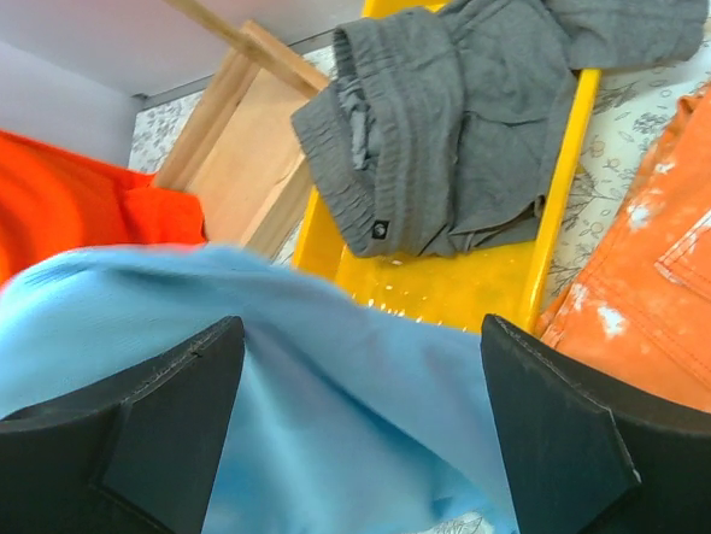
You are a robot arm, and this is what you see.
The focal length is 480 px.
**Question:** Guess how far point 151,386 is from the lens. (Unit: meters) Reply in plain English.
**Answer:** 0.089 metres, roughly.

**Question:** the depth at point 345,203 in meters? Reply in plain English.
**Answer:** Roughly 0.445 metres.

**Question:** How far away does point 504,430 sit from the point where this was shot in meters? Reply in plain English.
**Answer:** Somewhere near 0.123 metres.

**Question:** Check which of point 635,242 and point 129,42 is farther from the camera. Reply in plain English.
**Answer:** It's point 129,42.

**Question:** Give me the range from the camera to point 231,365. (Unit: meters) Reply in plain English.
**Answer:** Depth: 0.136 metres.

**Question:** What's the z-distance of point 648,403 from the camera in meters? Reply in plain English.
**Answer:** Somewhere near 0.079 metres.

